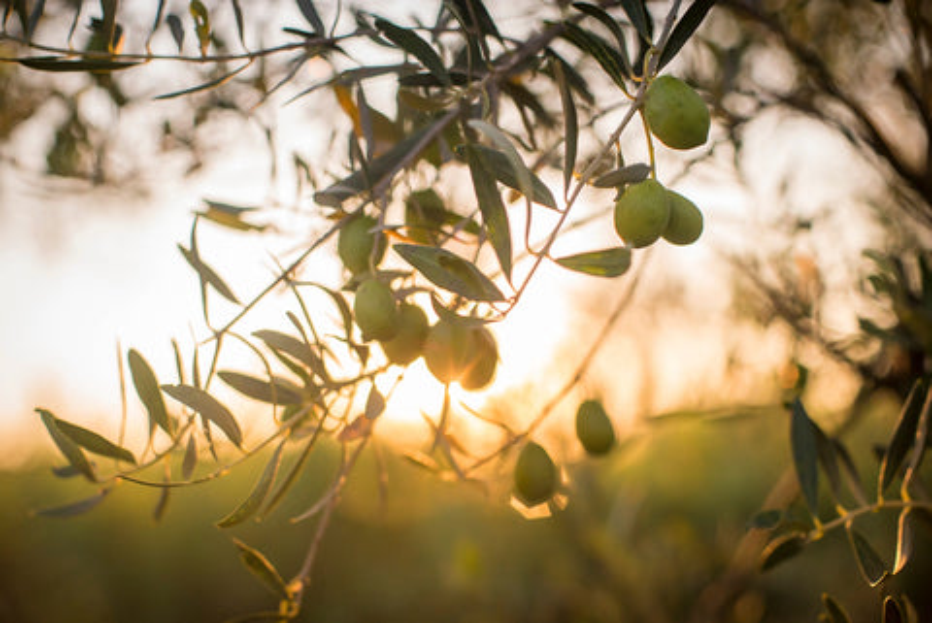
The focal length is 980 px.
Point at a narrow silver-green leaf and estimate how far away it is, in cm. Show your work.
Pixel: (567, 125)
Edge pixels: (562, 59), (567, 195)
Apparent span = √((567 − 562)² + (195 − 59)²) = 136 px
True span ≈ 4.1 cm
Depth = focal length × true span ÷ apparent span = 980 × 4.1 ÷ 136 = 29.5 cm
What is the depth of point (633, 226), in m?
0.274
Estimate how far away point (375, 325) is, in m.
0.291
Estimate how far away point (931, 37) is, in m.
0.423
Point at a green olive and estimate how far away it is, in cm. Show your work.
Pixel: (676, 113)
Edge pixels: (655, 80), (698, 146)
Apparent span = √((698 − 655)² + (146 − 80)²) = 79 px
True span ≈ 2.1 cm
Depth = focal length × true span ÷ apparent span = 980 × 2.1 ÷ 79 = 26.1 cm
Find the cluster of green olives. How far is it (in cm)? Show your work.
Pixel: (410, 321)
Edge pixels: (338, 247), (484, 387)
Apparent span = √((484 − 338)² + (387 − 247)²) = 202 px
True span ≈ 6.4 cm
Depth = focal length × true span ÷ apparent span = 980 × 6.4 ÷ 202 = 31.0 cm
